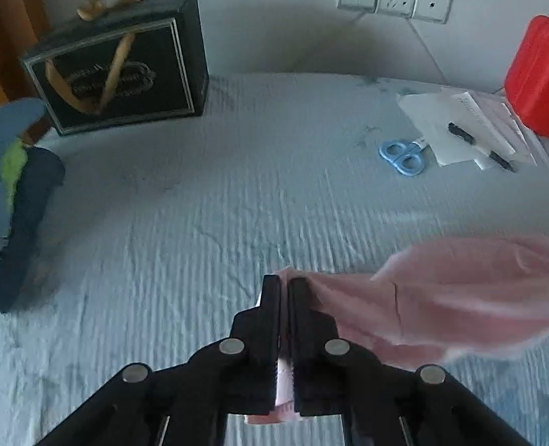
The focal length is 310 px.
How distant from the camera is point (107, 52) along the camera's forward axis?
13.40 inches

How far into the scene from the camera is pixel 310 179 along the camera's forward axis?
395 mm

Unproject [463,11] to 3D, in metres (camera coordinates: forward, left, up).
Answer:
(0.480, -0.425, 0.467)

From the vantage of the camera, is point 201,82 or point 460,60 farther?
point 460,60

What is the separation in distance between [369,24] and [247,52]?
0.901 ft

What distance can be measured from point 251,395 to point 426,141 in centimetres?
45.8

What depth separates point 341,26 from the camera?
0.55 meters

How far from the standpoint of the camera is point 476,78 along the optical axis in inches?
24.64

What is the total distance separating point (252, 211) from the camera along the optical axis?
37.0 cm

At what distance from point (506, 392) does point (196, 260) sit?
38.5 cm

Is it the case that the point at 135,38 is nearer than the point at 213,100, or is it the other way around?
the point at 135,38

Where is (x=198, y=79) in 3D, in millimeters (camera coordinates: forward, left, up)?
(435, 118, 221)

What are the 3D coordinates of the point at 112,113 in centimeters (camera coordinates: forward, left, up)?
(43.2, 26.3, 17.3)

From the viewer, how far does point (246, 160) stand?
1.356ft

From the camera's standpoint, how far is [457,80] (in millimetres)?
638

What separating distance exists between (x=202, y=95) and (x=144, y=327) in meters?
0.35

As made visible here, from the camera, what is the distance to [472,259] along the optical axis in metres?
0.29

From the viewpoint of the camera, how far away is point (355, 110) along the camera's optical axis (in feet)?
1.54

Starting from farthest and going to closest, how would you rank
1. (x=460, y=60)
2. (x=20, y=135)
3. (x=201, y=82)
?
1. (x=460, y=60)
2. (x=201, y=82)
3. (x=20, y=135)

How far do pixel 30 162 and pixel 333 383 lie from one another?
47.3cm

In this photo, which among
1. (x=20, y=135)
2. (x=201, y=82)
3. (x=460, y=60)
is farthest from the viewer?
(x=460, y=60)

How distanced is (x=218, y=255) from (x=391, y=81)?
455 millimetres

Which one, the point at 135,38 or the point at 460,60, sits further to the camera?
the point at 460,60
